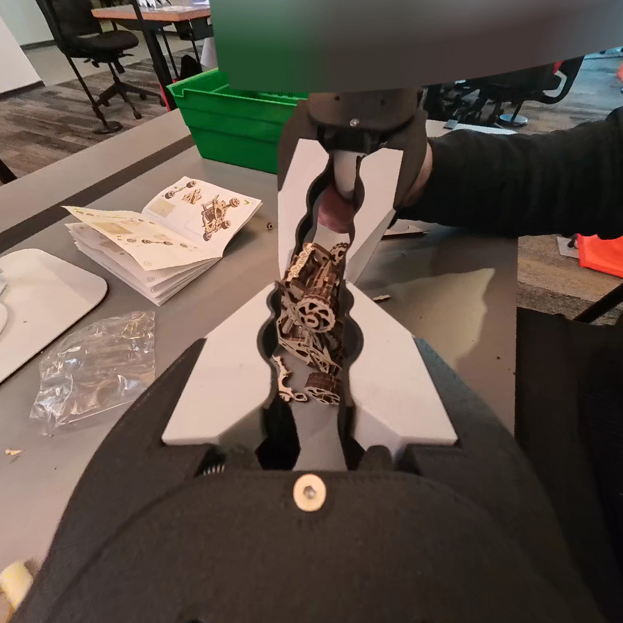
**Estimate, in the real 3D scene, the distance from the wooden model @ (308, 315) to the surface at (314, 505).
[A] 4.7 cm
[B] 9.5 cm**
B

**depth of the wooden model @ (308, 315)
[A] 22.5 cm
[B] 36.7 cm
[C] 13.8 cm
[D] 8.5 cm**
C

**Is the surface at (314, 505) nearer than 3.1 cm to the camera or not?
[A] No
[B] Yes**
A

**Is the surface at (619, 60) nearer the camera than the surface at (50, 352), or is it the reverse?
[A] the surface at (619, 60)
[B] the surface at (50, 352)**
B

**need distance the surface at (19, 524) to the surface at (31, 347)
[A] 8.4 cm
[B] 4.9 cm
[C] 2.8 cm
[D] 14.4 cm**
D

**I want to know how far the surface at (31, 347) is from the camera.
[A] 47.5 cm
[B] 11.9 cm
[C] 23.8 cm
[D] 95.0 cm**
C

